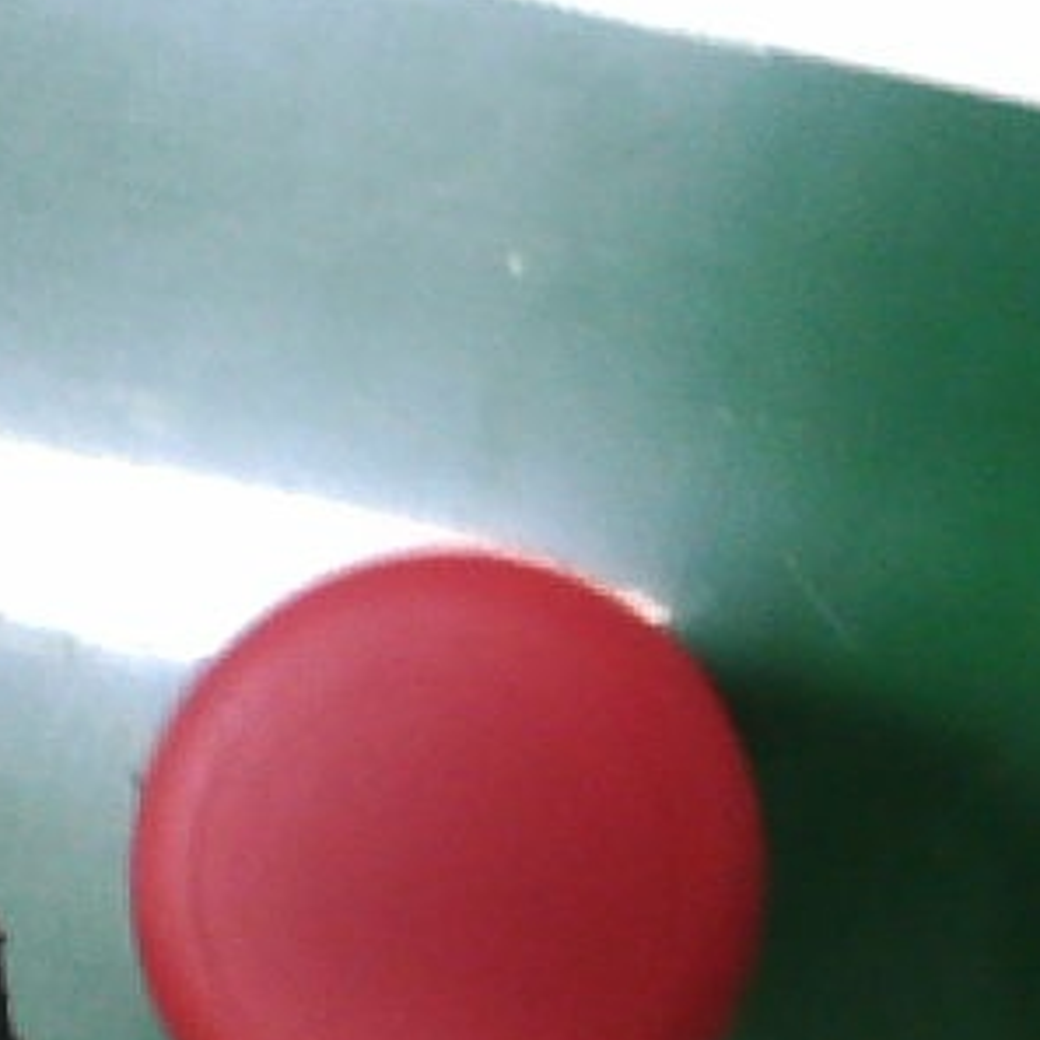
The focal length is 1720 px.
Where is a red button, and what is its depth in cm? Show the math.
Location: (449, 845)
Opposite edges: (134, 880), (761, 880)
Size in the image = 761 - 134 = 627 px
Real size: about 4.1 cm
Depth = focal length * real size / size in the image = 1720 * 4.1 / 627 = 11.2 cm
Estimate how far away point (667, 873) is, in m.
0.111
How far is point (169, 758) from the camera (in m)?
0.116
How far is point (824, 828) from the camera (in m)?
0.176
